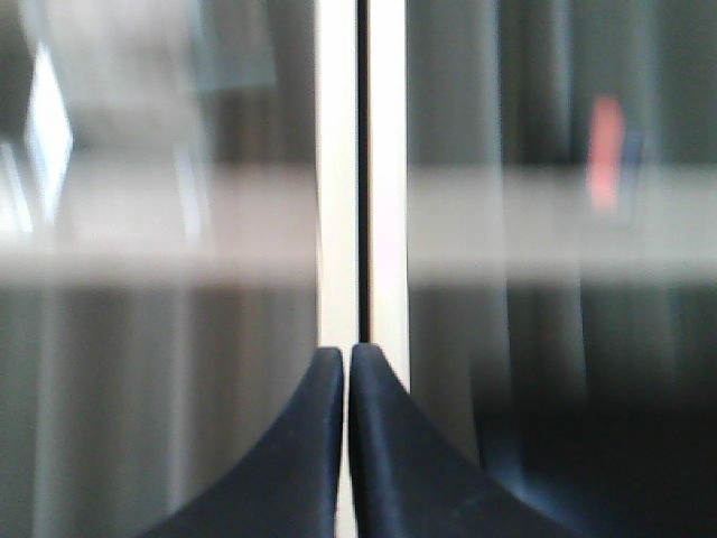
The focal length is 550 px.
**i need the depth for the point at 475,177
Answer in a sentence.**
Measured from the camera, the point at 475,177 is 69.1 centimeters away.

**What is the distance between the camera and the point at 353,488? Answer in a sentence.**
The point at 353,488 has a depth from the camera of 8.6 centimeters.

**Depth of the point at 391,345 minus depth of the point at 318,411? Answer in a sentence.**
Relative to the camera, the point at 391,345 is deeper than the point at 318,411 by 14.0 centimeters.

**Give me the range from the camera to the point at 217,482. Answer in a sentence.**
Measured from the camera, the point at 217,482 is 7.5 centimeters away.

